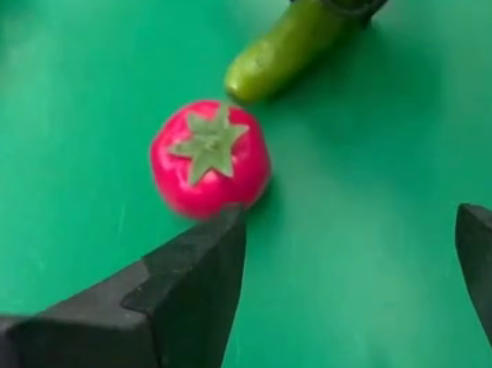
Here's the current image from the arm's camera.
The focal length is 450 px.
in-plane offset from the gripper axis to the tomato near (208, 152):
left: 6 cm, then down: 3 cm
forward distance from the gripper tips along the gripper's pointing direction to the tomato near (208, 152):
12 cm
